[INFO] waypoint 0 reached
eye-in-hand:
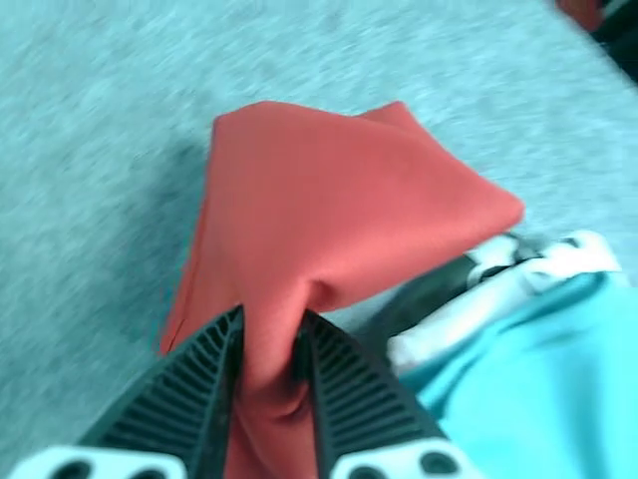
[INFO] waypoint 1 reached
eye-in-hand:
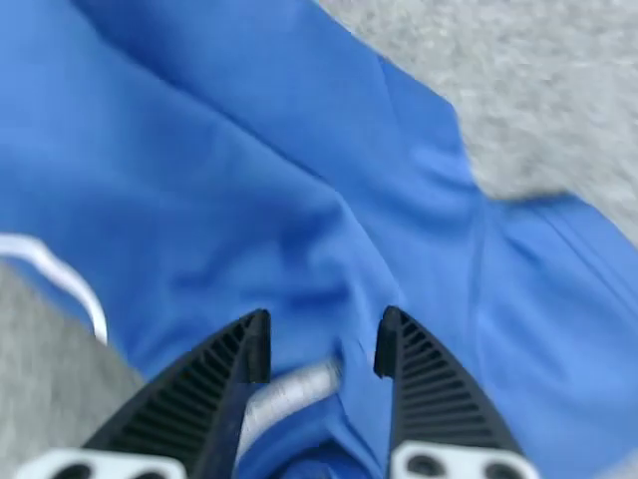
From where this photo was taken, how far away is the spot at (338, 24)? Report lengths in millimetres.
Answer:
228 millimetres.
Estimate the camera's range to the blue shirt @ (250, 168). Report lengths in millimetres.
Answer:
204 millimetres.
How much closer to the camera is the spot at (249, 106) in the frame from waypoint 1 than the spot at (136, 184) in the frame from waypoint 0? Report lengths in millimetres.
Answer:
86 millimetres.
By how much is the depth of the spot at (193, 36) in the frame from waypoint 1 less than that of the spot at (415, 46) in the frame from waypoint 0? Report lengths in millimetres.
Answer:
95 millimetres.
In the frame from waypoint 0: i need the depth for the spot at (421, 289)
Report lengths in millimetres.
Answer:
271 millimetres.
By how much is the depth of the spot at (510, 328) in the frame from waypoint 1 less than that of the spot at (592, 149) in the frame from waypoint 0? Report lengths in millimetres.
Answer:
85 millimetres.
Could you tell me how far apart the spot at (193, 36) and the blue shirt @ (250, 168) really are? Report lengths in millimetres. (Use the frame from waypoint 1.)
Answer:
66 millimetres.
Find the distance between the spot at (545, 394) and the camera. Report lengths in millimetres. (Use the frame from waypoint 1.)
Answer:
201 millimetres.
